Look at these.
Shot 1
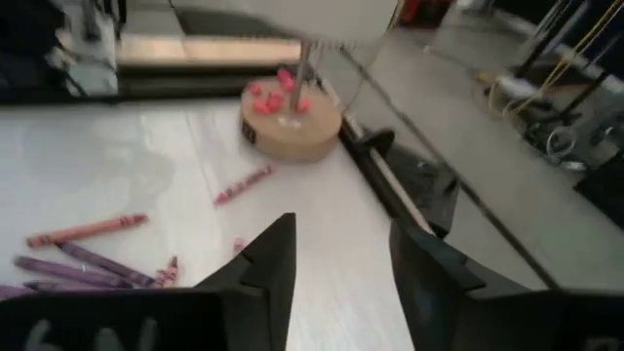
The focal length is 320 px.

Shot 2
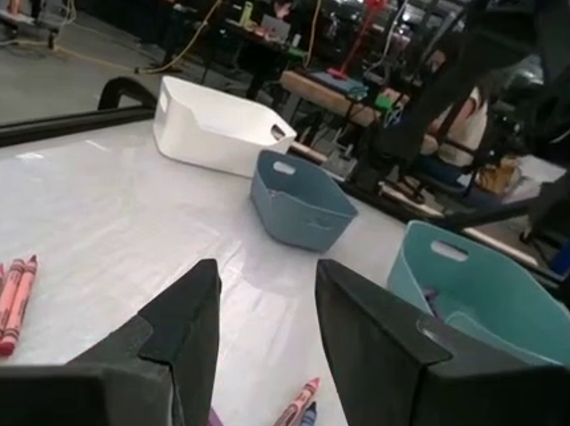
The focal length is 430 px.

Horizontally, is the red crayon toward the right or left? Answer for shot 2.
left

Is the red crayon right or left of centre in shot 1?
left

